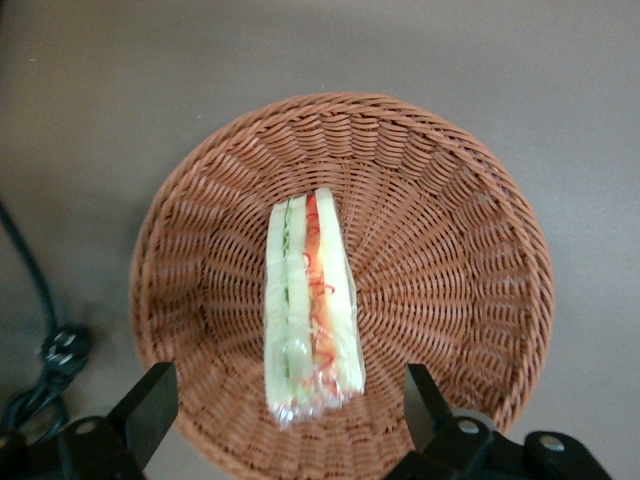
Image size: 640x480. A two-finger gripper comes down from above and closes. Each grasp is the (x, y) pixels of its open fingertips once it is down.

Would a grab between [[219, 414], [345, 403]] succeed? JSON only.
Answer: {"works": false, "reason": "slips"}

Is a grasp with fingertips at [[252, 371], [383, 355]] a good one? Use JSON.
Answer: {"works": true}

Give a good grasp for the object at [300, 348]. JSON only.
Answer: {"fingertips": [[237, 348], [387, 311]]}

